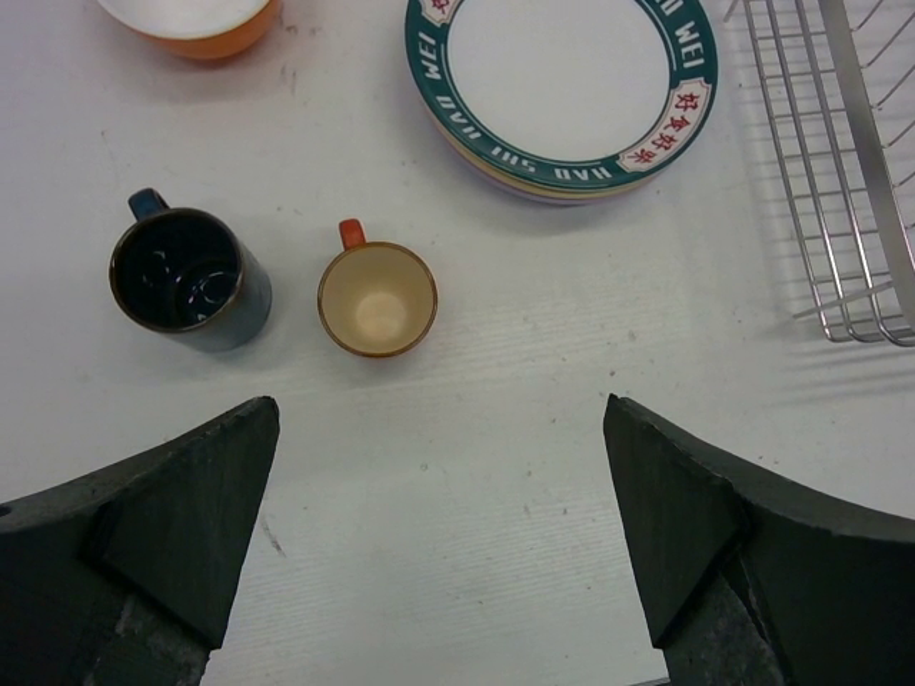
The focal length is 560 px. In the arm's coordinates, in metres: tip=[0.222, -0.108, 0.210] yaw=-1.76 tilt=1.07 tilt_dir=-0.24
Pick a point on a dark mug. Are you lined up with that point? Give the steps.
Dark mug: at (186, 279)
Where the gripper would land if it went straight down: (420, 461)
Error right in the image ~ -0.140 m
Error up in the image ~ 0.103 m
Image right, in the arm's axes = (cos(yaw), sin(yaw)) = (cos(-1.76), sin(-1.76)) = (-0.188, -0.982)
Image up, in the arm's axes = (-sin(yaw), cos(yaw)) = (0.982, -0.188)
Move = error right * image right + error up * image up = -0.140 * (-0.188, -0.982) + 0.103 * (0.982, -0.188) = (0.127, 0.118) m
Goal = tip + move = (0.222, -0.108) + (0.127, 0.118) = (0.349, 0.010) m
Length of the move = sqrt(0.127**2 + 0.118**2) = 0.173 m
Lined up (within 0.02 m)? 0.173 >= 0.02, so no
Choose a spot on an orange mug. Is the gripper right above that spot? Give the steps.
Orange mug: at (376, 292)
Where the gripper would land if it went straight down: (420, 461)
Error right in the image ~ -0.029 m
Error up in the image ~ 0.101 m
Image right, in the arm's axes = (cos(yaw), sin(yaw)) = (cos(-1.76), sin(-1.76)) = (-0.188, -0.982)
Image up, in the arm's axes = (-sin(yaw), cos(yaw)) = (0.982, -0.188)
Move = error right * image right + error up * image up = -0.029 * (-0.188, -0.982) + 0.101 * (0.982, -0.188) = (0.105, 0.009) m
Goal = tip + move = (0.222, -0.108) + (0.105, 0.009) = (0.327, -0.099) m
Length of the move = sqrt(0.105**2 + 0.009**2) = 0.105 m
Lined up (within 0.02 m)? 0.105 >= 0.02, so no
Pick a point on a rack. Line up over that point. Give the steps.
Rack: at (834, 132)
Where the gripper would land if it went straight down: (420, 461)
Error right in the image ~ 0.296 m
Error up in the image ~ 0.236 m
Image right, in the arm's axes = (cos(yaw), sin(yaw)) = (cos(-1.76), sin(-1.76)) = (-0.188, -0.982)
Image up, in the arm's axes = (-sin(yaw), cos(yaw)) = (0.982, -0.188)
Move = error right * image right + error up * image up = 0.296 * (-0.188, -0.982) + 0.236 * (0.982, -0.188) = (0.176, -0.335) m
Goal = tip + move = (0.222, -0.108) + (0.176, -0.335) = (0.398, -0.443) m
Length of the move = sqrt(0.176**2 + (-0.335)**2) = 0.378 m
Lined up already (within 0.02 m)? 0.378 >= 0.02, so no
